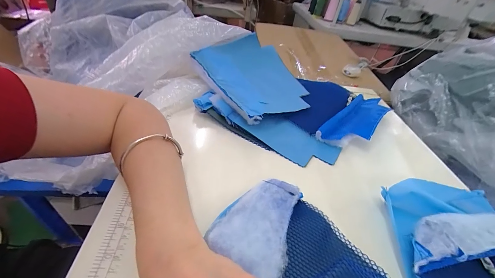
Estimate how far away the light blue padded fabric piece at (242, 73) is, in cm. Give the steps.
Edge pixels: (191, 53), (309, 106)
True size ≈ 26.0 cm
Size in the image = √((309 - 191)² + (106 - 53)²) = 129 px
Focal length ≈ 220 px
Distance = focal length × true size / size in the image = 220 × 26.0 / 129 = 44.3 cm
